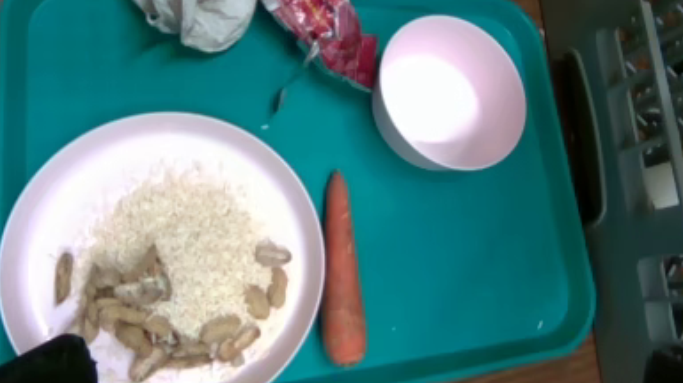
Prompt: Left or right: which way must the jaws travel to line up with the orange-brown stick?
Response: left

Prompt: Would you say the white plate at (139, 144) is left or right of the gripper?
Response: left

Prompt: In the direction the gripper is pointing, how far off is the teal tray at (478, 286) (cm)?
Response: 28.3

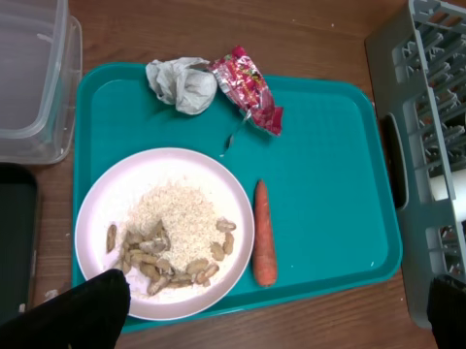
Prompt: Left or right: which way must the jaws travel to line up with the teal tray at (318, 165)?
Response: right

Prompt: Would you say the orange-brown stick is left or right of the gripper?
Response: left

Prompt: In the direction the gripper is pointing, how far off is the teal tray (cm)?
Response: 35.0

